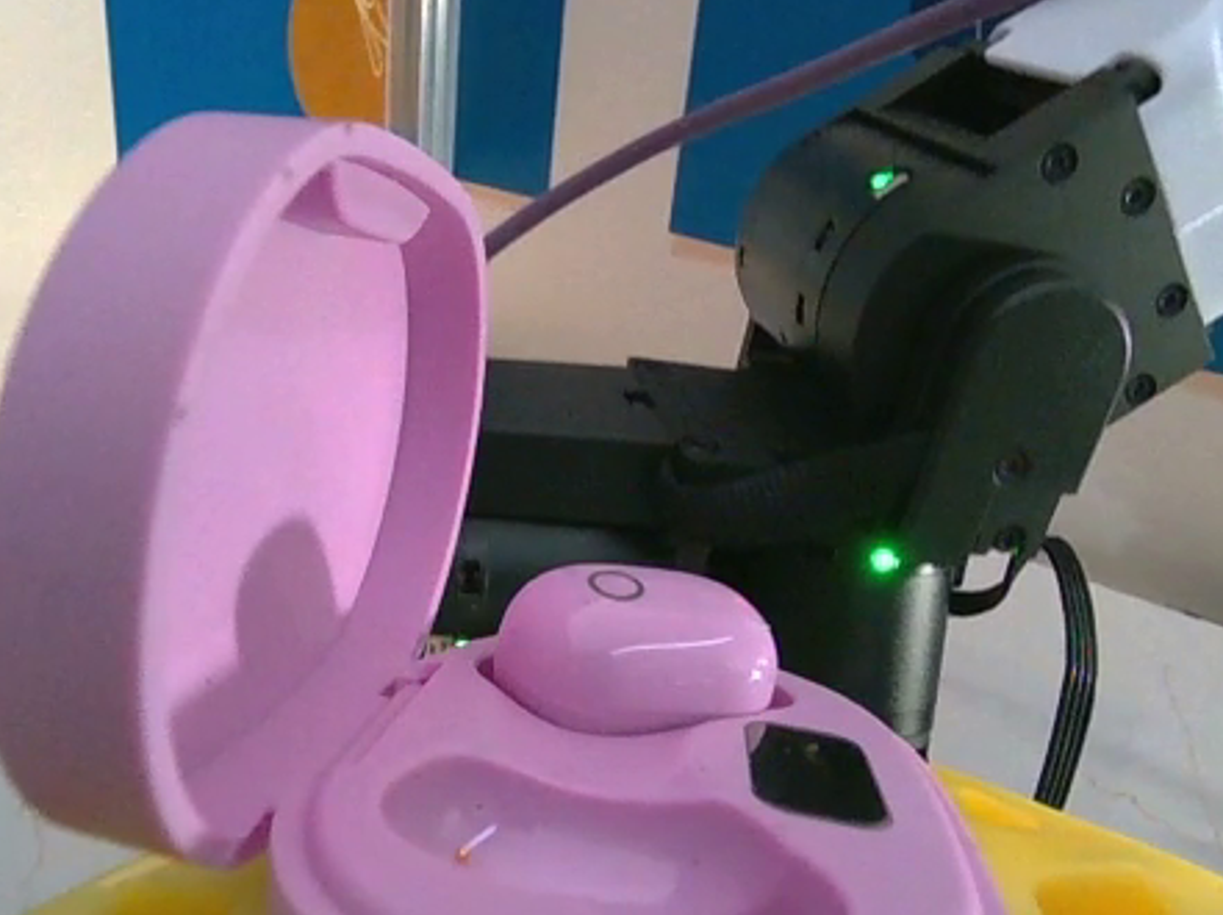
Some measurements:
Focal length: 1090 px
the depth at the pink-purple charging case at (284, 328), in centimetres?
8.9 centimetres

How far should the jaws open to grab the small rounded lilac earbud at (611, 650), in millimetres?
24 millimetres

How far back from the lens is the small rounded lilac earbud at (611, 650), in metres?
0.087 metres

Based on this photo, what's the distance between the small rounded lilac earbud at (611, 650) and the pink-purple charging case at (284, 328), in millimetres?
37 millimetres

